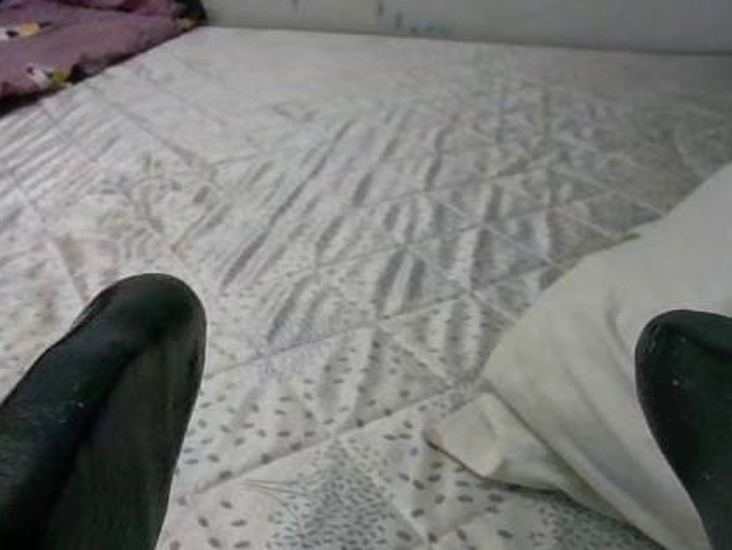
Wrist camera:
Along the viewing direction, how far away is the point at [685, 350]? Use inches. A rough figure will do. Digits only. 4
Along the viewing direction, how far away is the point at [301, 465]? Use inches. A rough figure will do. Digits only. 18
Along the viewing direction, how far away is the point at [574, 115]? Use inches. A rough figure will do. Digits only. 42
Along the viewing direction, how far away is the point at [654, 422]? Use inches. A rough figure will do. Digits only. 4
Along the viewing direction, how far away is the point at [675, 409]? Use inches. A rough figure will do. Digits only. 4
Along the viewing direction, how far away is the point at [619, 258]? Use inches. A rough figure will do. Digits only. 17
